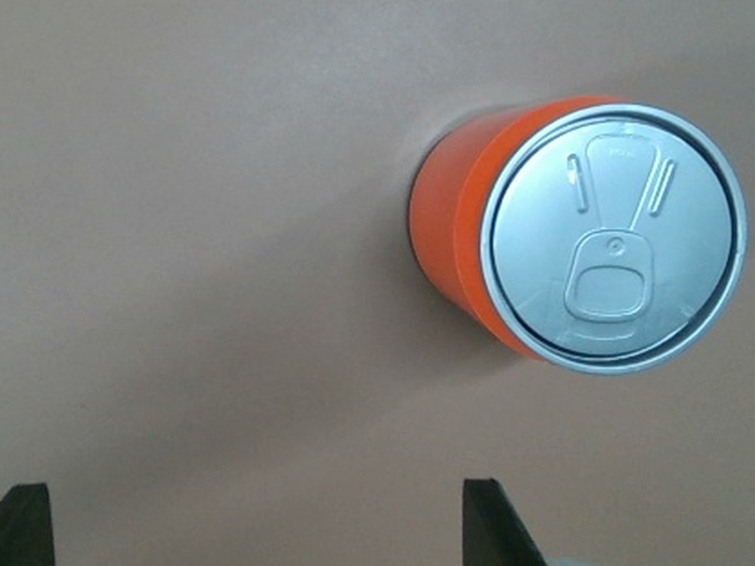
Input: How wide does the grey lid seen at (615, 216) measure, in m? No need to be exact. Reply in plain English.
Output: 0.16m, roughly.
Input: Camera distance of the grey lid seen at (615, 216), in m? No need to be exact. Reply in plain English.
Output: Around 0.42m.
